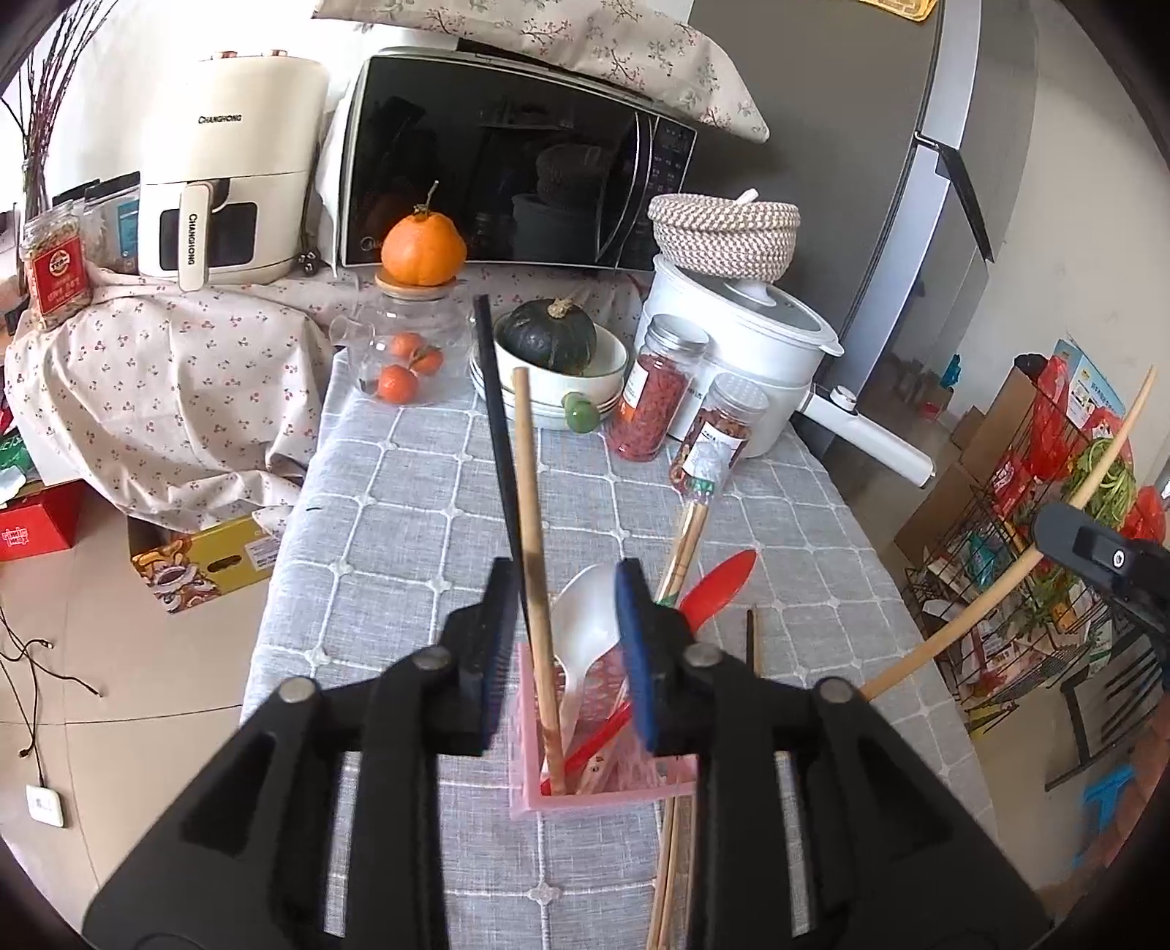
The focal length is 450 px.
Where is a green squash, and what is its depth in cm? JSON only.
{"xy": [550, 335], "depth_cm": 43.2}
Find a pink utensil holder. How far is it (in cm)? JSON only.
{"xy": [640, 777], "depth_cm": 18.9}
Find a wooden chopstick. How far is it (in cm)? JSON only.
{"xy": [554, 747], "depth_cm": 15.4}
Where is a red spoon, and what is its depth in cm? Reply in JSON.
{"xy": [725, 582], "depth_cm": 18.2}
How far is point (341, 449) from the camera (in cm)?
37.4
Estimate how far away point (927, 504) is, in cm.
89.8
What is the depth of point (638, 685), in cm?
7.9
